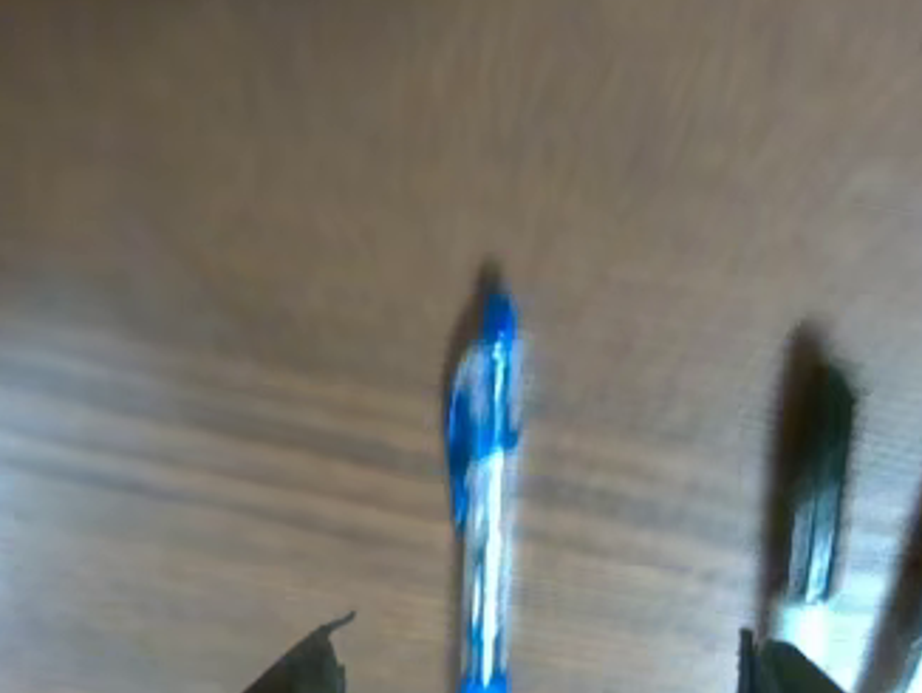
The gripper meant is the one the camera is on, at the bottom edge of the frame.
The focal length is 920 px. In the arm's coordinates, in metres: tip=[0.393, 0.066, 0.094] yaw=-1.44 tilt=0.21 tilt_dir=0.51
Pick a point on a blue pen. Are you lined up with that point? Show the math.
Blue pen: pixel (485, 383)
Where the gripper would land: (590, 391)
Gap right in the picture ~ -0.023 m
Gap up in the picture ~ 0.002 m
Picture right, in the arm's axes = (cos(yaw), sin(yaw)) = (cos(-1.44), sin(-1.44)) = (0.130, -0.991)
Picture up, in the arm's axes = (-sin(yaw), cos(yaw)) = (0.991, 0.130)
Move = gap right * picture right + gap up * picture up = -0.023 * (0.130, -0.991) + 0.002 * (0.991, 0.130) = (-0.001, 0.023) m
Target = tip + move = (0.393, 0.066) + (-0.001, 0.023) = (0.392, 0.089) m
Distance to move = sqrt((-0.001)**2 + 0.023**2) = 0.023 m
Lined up (within 0.02 m)? 0.023 >= 0.02, so no
